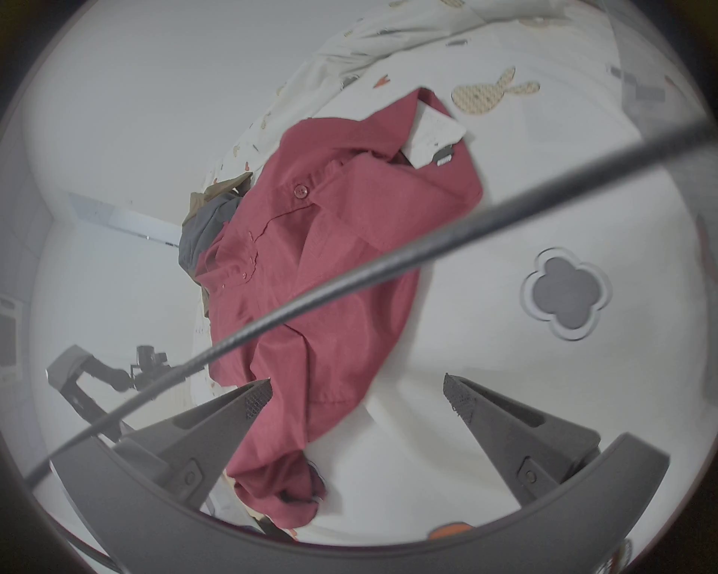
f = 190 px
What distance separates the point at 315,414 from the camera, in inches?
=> ~4.3in
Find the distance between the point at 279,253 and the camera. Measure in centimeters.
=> ~17.5cm
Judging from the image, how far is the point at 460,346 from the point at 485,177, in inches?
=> ~4.3in
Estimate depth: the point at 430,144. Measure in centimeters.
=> ~12.5cm
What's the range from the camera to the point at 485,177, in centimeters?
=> ~10.3cm
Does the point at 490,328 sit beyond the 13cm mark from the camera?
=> nope
